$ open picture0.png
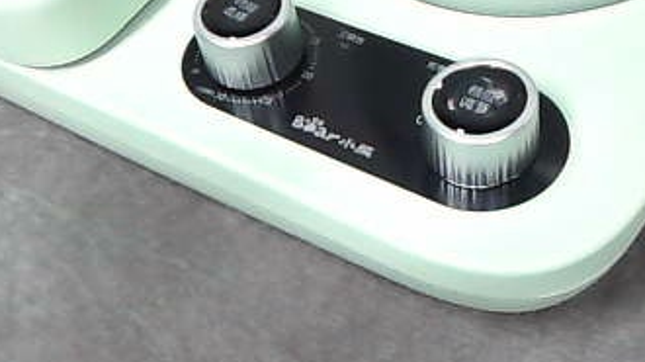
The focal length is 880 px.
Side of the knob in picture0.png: right.
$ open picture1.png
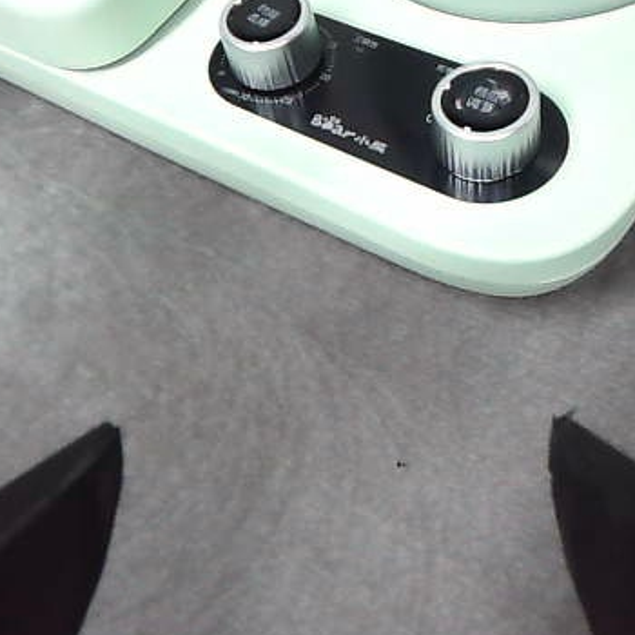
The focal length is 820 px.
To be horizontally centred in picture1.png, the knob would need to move left.
